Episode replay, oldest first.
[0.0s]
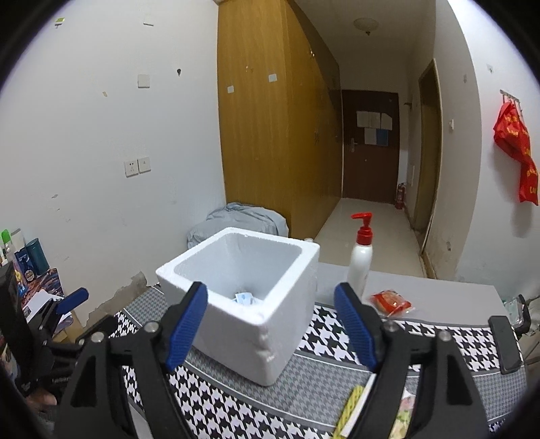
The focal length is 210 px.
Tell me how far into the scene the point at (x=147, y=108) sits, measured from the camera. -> 3.0 feet.
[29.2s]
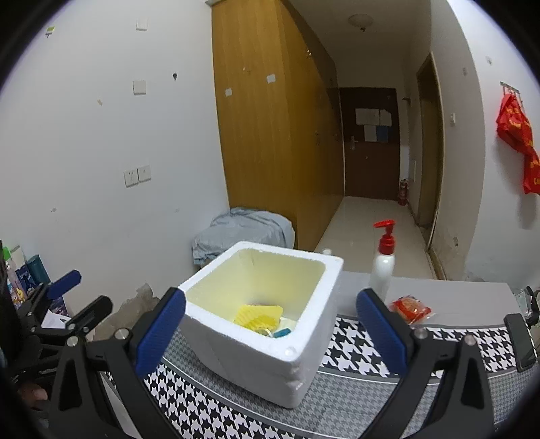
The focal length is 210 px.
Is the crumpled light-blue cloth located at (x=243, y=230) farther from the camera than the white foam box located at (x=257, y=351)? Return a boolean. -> True
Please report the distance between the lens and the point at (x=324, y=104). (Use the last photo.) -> 6.7 feet.
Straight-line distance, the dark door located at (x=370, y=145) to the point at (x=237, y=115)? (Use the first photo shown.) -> 9.0 feet.
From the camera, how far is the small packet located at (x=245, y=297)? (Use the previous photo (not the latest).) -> 1.1 feet.
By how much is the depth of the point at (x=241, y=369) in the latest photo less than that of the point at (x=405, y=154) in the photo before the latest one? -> 8.7 feet.
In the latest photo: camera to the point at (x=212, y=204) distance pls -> 5.1 feet.
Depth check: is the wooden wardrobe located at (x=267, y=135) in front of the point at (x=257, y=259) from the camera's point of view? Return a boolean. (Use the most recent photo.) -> False
